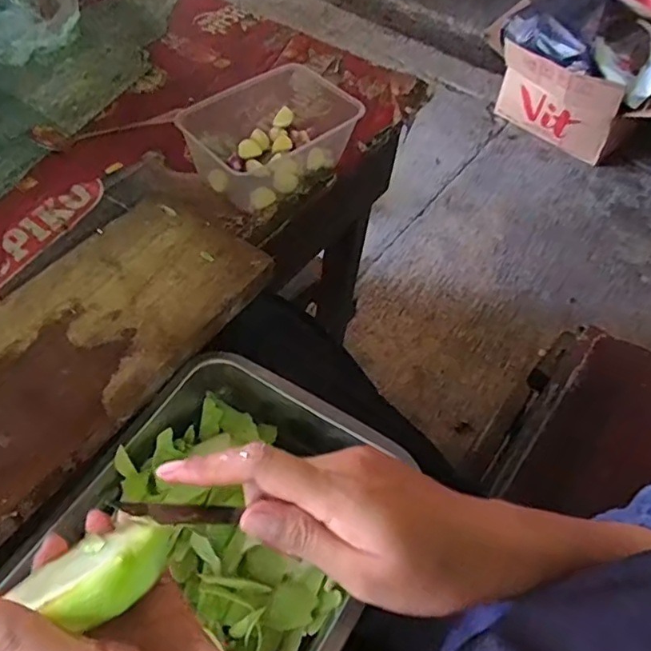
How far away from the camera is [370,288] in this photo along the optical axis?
4.507 feet

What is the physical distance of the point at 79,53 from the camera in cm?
73.8

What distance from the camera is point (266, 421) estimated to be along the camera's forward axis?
0.485 meters

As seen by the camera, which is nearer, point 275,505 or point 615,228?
point 275,505

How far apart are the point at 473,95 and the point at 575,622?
72.76 inches

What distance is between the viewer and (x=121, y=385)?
428 millimetres

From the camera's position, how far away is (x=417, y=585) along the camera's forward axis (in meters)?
0.264

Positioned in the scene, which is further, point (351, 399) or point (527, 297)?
point (527, 297)

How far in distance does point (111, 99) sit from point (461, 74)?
5.135 feet

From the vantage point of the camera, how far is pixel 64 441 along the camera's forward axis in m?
0.403

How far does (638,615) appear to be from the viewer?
0.244 m

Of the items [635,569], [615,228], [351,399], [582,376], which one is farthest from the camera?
[615,228]

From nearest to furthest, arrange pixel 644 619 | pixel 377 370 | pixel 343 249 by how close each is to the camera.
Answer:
pixel 644 619 < pixel 343 249 < pixel 377 370

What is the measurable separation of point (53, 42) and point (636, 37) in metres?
1.330

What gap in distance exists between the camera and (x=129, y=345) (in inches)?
17.69

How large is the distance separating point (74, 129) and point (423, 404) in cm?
85.1

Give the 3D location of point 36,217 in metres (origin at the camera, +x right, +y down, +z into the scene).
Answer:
(-0.293, -0.109, 0.557)

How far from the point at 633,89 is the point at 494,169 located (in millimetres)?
362

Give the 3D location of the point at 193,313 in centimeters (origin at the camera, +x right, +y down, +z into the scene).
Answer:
(-11.2, -1.1, 47.8)

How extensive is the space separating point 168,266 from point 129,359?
10.0cm

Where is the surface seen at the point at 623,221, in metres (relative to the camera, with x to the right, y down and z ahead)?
(0.760, -0.269, 1.559)

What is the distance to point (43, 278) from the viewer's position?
0.476 metres

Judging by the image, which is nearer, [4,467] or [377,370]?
[4,467]
